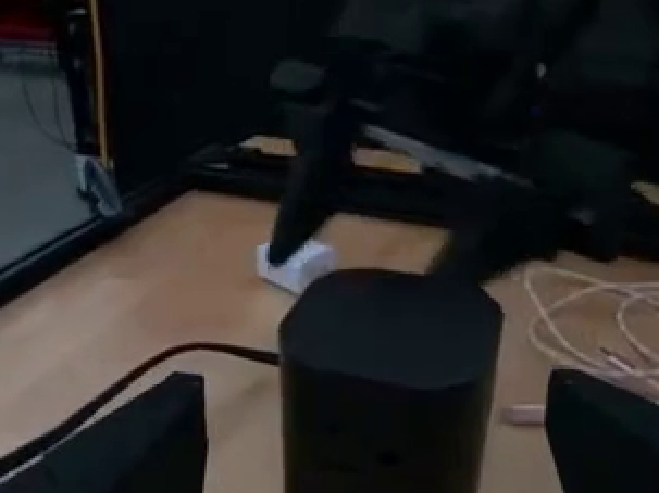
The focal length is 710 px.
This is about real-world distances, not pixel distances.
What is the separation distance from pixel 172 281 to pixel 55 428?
0.176 metres

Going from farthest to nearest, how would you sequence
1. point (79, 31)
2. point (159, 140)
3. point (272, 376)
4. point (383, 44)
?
point (79, 31)
point (159, 140)
point (272, 376)
point (383, 44)

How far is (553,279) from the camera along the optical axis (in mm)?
530

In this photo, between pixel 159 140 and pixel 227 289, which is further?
pixel 159 140

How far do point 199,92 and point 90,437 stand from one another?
4.393 ft

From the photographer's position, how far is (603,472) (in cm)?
8.9

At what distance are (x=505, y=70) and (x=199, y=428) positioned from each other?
237 mm

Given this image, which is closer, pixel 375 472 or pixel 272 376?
pixel 375 472

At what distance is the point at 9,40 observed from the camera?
441.8 centimetres

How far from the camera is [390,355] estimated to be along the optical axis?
0.601 feet

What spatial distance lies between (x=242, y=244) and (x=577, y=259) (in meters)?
0.270

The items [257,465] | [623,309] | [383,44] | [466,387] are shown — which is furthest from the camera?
[623,309]

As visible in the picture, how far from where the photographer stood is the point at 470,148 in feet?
1.026

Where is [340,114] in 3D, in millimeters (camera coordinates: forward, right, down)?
(338, 5, -63)

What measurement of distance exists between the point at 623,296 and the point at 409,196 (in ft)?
0.701

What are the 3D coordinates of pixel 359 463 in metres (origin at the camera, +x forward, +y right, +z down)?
(0.186, 0.008, 0.058)

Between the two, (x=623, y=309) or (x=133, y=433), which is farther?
(x=623, y=309)

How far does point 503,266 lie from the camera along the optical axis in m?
0.296

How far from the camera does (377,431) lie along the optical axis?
18.0cm

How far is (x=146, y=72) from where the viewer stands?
1410 millimetres

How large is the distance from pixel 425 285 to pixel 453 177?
124 millimetres

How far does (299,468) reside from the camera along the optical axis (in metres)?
0.198

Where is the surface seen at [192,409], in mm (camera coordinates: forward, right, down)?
(92, -18, 22)
